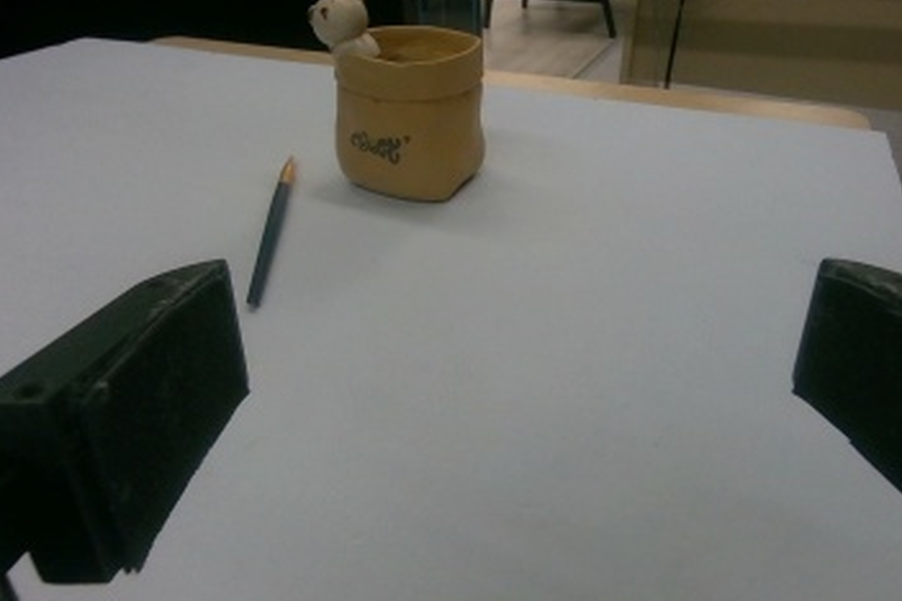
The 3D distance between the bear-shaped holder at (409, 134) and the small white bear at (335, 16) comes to seven centimetres.
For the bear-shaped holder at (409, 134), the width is eight centimetres.
